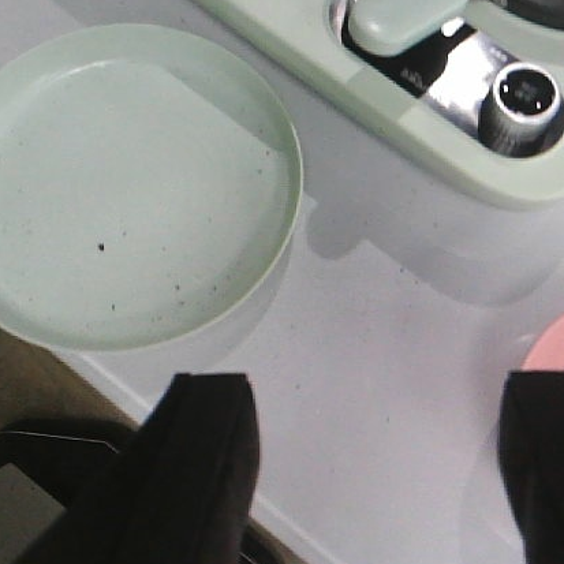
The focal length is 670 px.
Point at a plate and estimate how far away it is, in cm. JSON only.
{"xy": [119, 174], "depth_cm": 36.5}
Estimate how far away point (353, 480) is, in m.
0.330
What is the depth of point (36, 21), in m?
0.396
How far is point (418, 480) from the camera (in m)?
0.332
